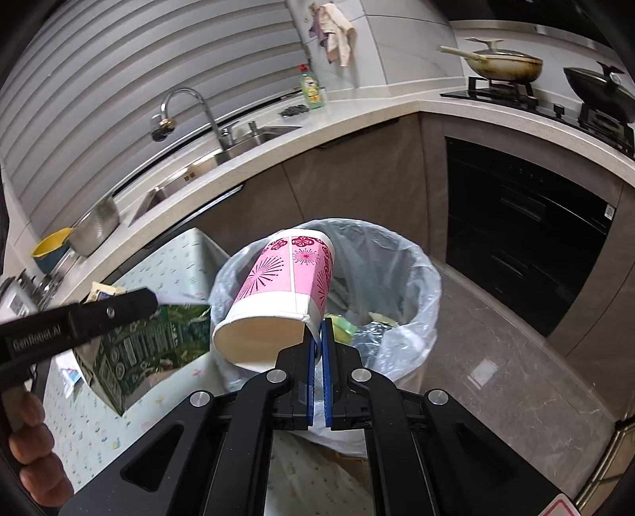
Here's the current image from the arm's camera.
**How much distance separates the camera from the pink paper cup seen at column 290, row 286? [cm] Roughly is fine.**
About 12 cm.

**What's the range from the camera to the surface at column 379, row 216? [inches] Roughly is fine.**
About 32 in.

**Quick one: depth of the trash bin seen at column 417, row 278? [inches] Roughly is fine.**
About 10 in.

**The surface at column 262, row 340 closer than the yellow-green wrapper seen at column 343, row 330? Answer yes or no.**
Yes.

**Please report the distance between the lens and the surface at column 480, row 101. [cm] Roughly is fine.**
About 50 cm.

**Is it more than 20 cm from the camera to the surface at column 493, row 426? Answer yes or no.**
Yes.

